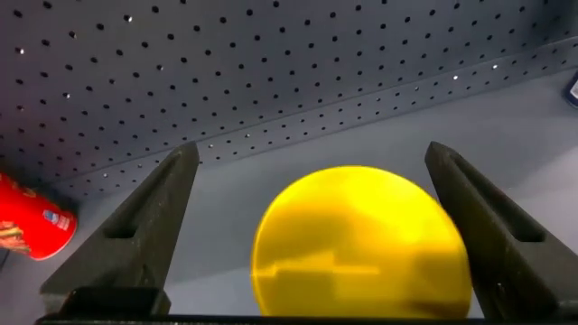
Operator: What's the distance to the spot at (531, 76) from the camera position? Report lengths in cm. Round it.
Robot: 41 centimetres
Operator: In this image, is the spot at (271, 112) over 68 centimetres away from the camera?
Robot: No
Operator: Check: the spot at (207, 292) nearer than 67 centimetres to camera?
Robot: Yes
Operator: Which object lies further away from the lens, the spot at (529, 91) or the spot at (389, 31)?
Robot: The spot at (529, 91)
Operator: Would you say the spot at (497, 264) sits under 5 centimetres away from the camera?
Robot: No
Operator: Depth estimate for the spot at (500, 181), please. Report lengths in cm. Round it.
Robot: 33 centimetres
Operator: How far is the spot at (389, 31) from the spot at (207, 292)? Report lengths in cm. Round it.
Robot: 35 centimetres
